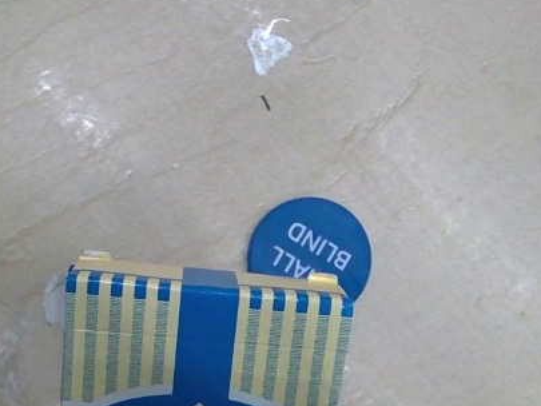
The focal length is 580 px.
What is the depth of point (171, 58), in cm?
22.5
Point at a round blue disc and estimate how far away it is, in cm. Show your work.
Position in the image: (310, 238)
Endpoints: (257, 227), (370, 257)
Size in pixels = √((370 − 257)² + (257 − 227)²) = 117 px
Real size ≈ 4.7 cm
Depth = focal length × real size ÷ size in pixels = 580 × 4.7 ÷ 117 = 23.3 cm
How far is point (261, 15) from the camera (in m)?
0.23
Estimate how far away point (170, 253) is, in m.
0.23
